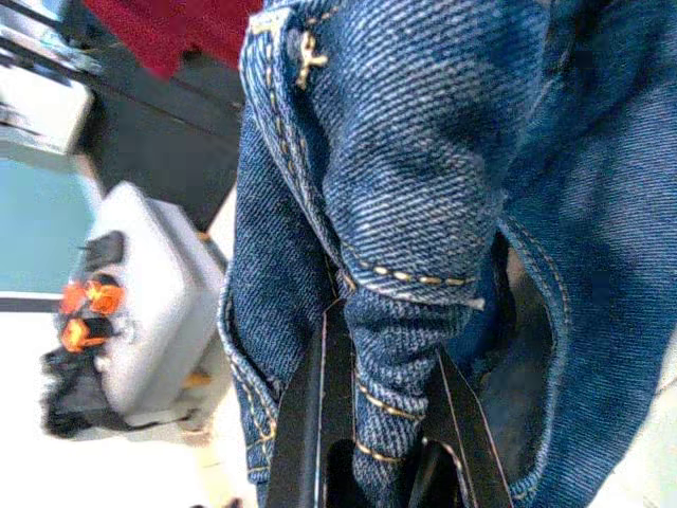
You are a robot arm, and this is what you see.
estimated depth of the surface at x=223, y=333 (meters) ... 0.105
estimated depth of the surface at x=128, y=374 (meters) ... 0.974
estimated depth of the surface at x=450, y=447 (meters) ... 0.065
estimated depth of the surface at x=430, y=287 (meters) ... 0.065
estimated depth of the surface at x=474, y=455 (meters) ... 0.065
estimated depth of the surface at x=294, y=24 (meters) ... 0.066
